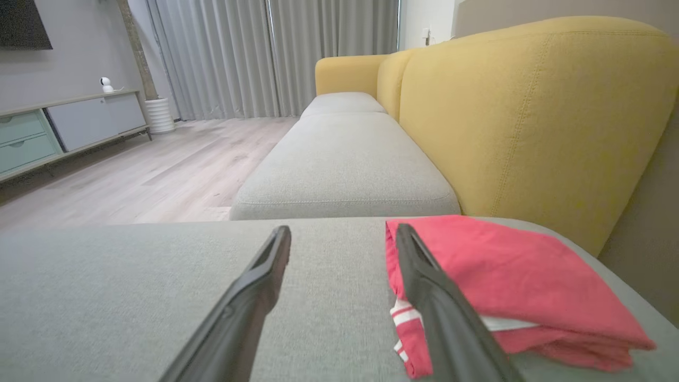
Q1. Find the depth of the spot at pixel (140, 313).
(A) 27 centimetres
(B) 12 centimetres
(C) 59 centimetres
A1. A

Q2. How far does the spot at pixel (333, 312) lie from the point of view of this shot?
(A) 14 centimetres
(B) 27 centimetres
A2. B

Q3. depth from camera for the spot at pixel (109, 145)
(A) 261 centimetres
(B) 120 centimetres
(C) 567 centimetres
(D) 1233 centimetres
A3. A

Q4. Depth to the spot at pixel (140, 32), please.
(A) 917 centimetres
(B) 295 centimetres
(C) 520 centimetres
(D) 167 centimetres
A4. B

Q5. Please compare the spot at pixel (269, 119) and the spot at pixel (423, 33) and say which is nearer to the camera.
(A) the spot at pixel (423, 33)
(B) the spot at pixel (269, 119)
A5. A

Q6. How far are the spot at pixel (140, 32) and the spot at pixel (423, 33) from each other?
(A) 687 centimetres
(B) 322 centimetres
(C) 151 centimetres
(D) 1467 centimetres
A6. B

